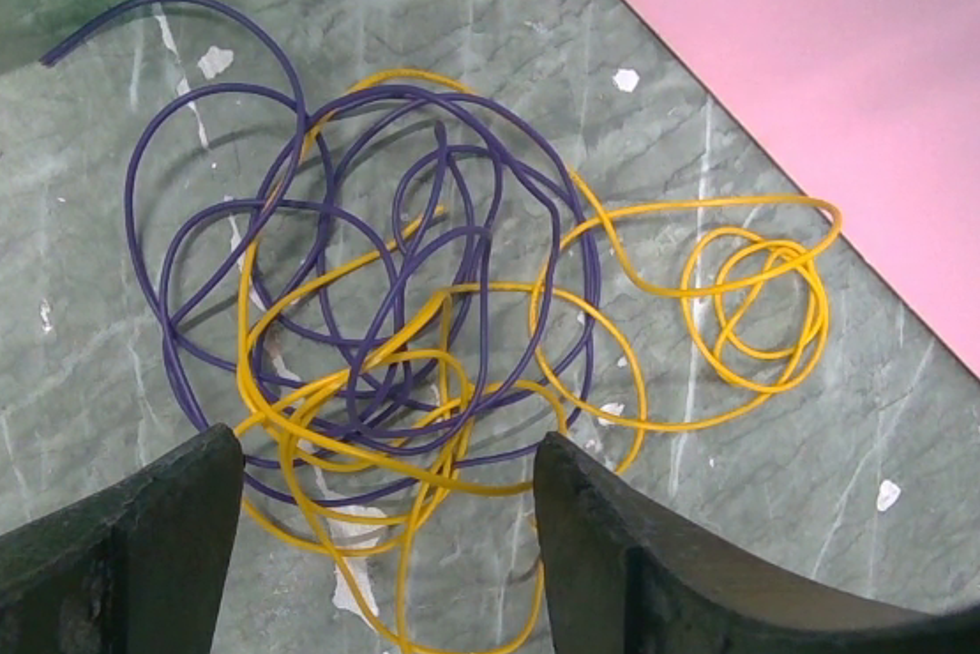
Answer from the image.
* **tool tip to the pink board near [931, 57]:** 222 millimeters.
